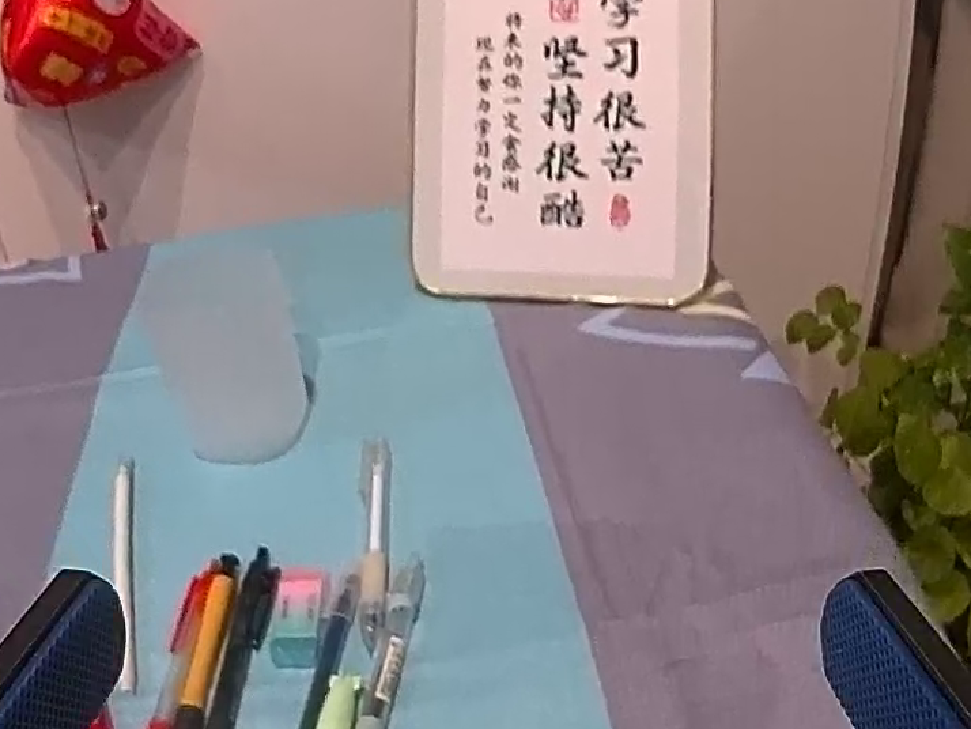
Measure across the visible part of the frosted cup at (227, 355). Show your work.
Physical size ~ 7.1 cm
Edges: (162, 376), (296, 334)
Size in pixels = sqrt((296 - 162)**2 + (376 - 334)**2) = 140 px
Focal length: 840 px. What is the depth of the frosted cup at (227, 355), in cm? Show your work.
Depth = focal length * physical size / size in pixels = 840 * 7.1 / 140 = 42.6 cm
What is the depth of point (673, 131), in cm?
49.2
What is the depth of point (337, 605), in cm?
33.7
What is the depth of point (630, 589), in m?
0.338
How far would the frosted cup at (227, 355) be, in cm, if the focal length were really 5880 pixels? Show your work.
Depth = focal length * physical size / size in pixels = 5880 * 7.1 / 140 = 298.2 cm
